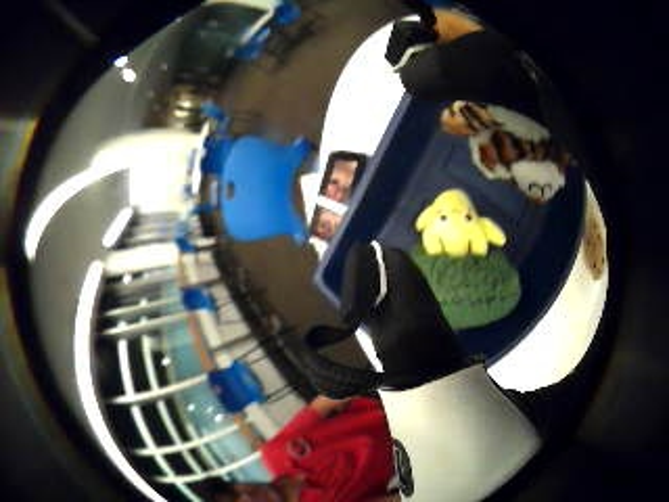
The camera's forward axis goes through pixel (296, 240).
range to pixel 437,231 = 15.9 cm
